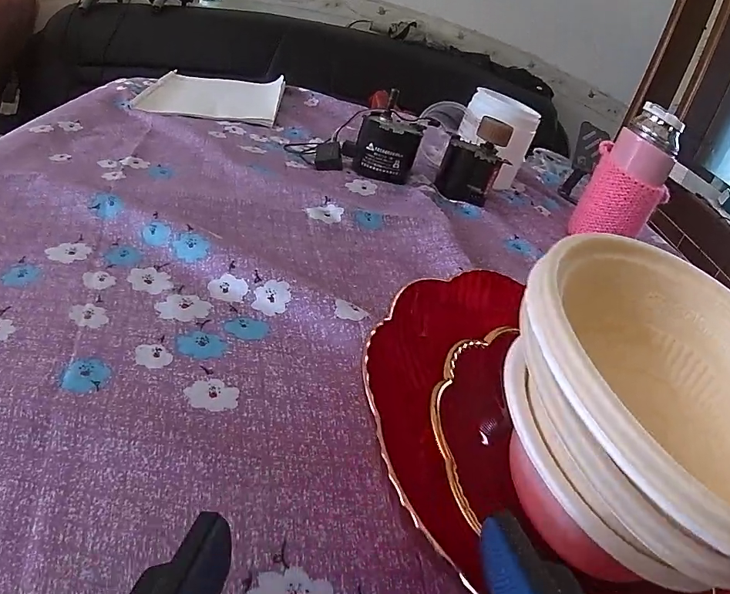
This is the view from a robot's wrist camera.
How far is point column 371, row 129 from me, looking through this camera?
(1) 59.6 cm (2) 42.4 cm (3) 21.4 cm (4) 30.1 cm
(2)
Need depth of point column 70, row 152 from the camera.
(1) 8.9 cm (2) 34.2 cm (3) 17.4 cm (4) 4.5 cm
(2)
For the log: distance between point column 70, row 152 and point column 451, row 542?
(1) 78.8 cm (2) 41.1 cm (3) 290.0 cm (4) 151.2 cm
(2)
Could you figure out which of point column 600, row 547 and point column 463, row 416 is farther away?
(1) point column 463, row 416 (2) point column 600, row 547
(1)
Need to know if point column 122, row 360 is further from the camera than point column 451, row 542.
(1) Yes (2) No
(1)
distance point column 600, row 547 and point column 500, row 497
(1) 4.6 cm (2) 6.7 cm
(1)
